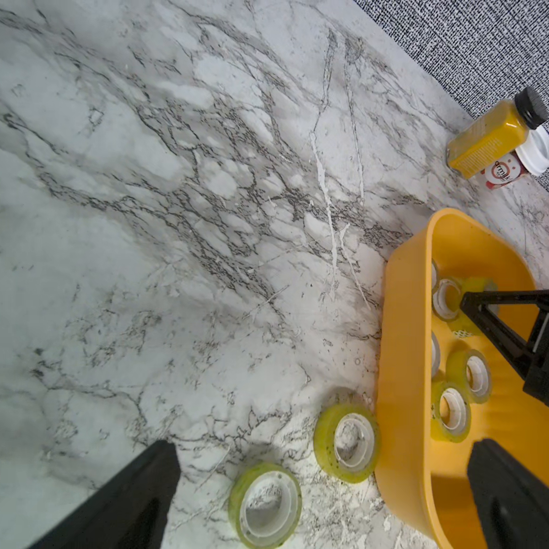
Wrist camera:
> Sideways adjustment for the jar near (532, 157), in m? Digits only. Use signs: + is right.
+0.260
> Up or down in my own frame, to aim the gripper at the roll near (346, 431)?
down
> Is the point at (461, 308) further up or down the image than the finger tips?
up
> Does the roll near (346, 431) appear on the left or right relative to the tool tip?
right
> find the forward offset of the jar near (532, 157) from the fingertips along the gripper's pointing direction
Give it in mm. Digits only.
332
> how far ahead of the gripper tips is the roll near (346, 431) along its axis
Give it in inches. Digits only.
3.7
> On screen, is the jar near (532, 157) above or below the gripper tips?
above
